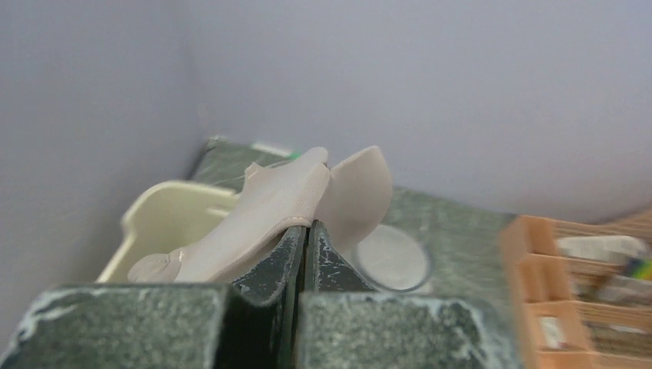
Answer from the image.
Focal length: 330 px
The 3D distance between the spot at column 512, row 111 and the spot at column 629, row 296 comes to 43cm.
The camera is separated from the spot at column 512, row 111 by 55cm.
The distance from the camera to the spot at column 629, row 296 comes out to 61cm.
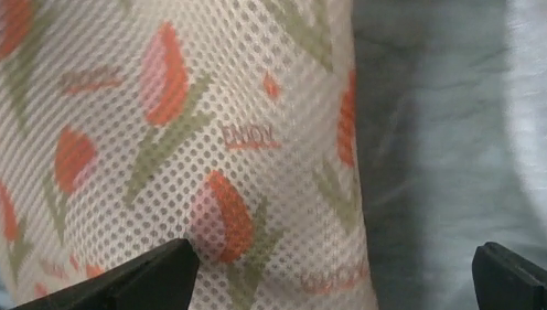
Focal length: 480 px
The 3D distance between the spot at column 175, row 274 and the spot at column 214, row 146 comes to 4cm.
The camera is separated from the spot at column 175, row 65 by 14cm.
The distance from the camera to the spot at column 214, row 146 comes out to 14cm.
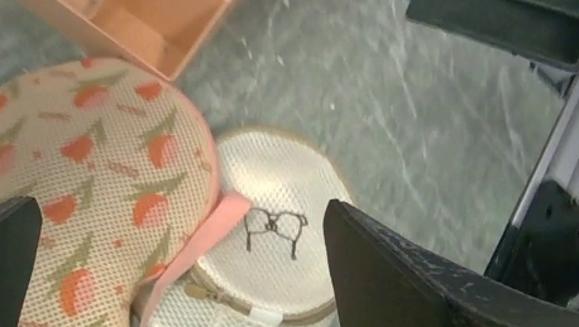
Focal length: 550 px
The 3D distance between the spot at column 100, row 43 and the spot at column 290, row 68 comes to 19cm.
The camera is separated from the spot at column 100, row 43 by 42cm.
The distance from the camera to the spot at column 293, row 234 comes out to 44cm.
